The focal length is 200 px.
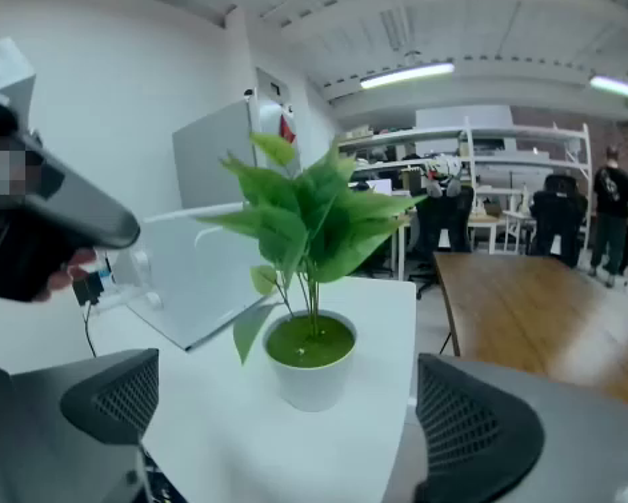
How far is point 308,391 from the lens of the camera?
0.626 feet

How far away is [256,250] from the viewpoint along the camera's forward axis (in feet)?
1.517

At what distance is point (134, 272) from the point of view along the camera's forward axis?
296 millimetres

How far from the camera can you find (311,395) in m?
0.194

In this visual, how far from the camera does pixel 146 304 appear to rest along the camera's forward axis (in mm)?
329

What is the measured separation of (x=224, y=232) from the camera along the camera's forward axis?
0.373 metres

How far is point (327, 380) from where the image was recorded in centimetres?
18.7

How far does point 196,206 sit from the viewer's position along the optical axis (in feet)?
3.024
